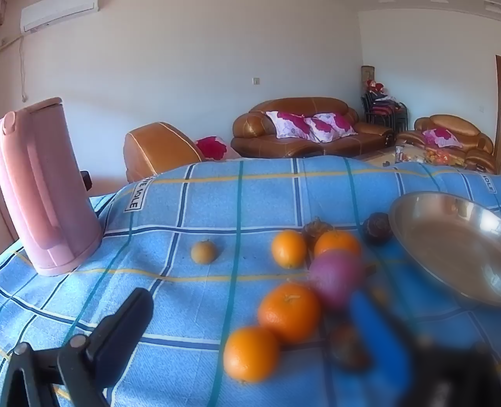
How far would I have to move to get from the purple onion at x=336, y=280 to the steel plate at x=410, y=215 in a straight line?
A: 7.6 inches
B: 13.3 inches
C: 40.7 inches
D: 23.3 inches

A

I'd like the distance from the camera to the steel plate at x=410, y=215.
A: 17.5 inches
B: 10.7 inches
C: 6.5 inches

B

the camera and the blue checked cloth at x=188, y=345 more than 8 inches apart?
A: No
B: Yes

A

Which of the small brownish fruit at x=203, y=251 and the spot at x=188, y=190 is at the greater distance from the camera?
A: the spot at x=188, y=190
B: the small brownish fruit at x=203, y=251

A

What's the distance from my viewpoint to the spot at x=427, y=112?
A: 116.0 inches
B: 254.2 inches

A

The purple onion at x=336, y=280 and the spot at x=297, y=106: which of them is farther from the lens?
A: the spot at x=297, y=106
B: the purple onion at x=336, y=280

A

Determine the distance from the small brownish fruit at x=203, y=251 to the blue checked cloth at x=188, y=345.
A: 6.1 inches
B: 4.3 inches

B

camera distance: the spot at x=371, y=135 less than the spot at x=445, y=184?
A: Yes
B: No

B

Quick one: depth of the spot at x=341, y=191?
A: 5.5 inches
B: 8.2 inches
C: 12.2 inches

C

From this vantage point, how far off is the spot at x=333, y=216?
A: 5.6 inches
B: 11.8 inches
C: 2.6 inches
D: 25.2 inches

B

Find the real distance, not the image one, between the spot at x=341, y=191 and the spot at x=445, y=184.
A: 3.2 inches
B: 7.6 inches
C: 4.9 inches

B

